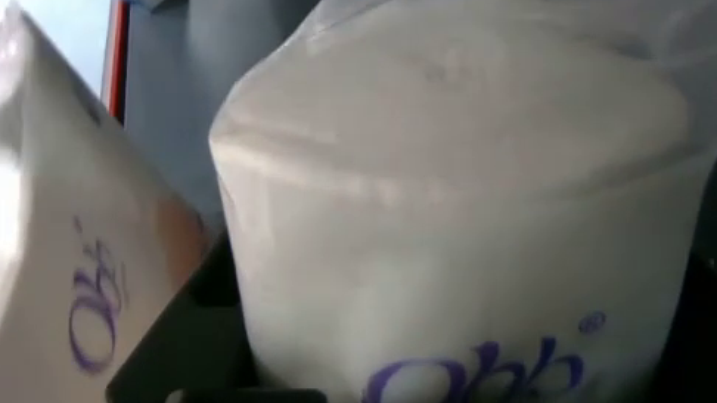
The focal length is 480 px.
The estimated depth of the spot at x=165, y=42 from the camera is 46.5 cm.
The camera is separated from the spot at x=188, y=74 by 43.0 cm.
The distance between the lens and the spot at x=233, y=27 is 46.7 cm.
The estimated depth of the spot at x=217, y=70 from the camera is 42.9 cm.
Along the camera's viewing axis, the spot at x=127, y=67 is 45.0 cm out.
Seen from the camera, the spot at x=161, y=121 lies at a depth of 39.6 cm.
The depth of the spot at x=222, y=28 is 47.0 cm.
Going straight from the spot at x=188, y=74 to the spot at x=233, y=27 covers 7.2 cm.
